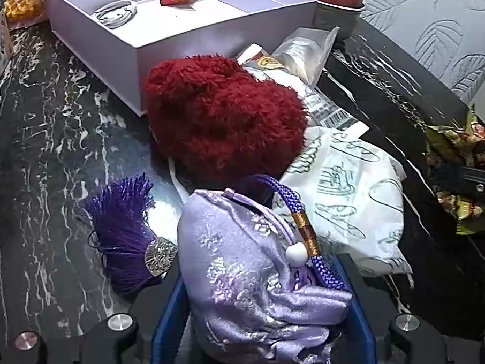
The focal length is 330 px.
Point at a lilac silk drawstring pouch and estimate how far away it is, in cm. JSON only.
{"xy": [265, 298], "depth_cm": 8.6}
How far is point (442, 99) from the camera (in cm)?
34.2
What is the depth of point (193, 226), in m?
0.099
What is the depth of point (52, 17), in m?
0.291
